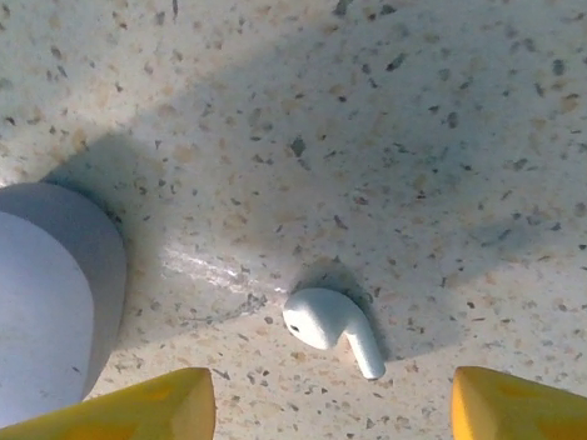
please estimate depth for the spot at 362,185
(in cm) It's roughly 11.4 cm from the lens.
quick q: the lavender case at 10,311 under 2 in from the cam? nope
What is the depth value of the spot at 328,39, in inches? The camera is 4.1 in from the spot at 328,39.
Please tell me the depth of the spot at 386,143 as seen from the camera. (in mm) Close to 110 mm.
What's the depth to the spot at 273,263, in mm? Somewhere near 124 mm.
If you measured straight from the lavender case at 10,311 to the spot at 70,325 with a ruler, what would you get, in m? Just about 0.012 m.
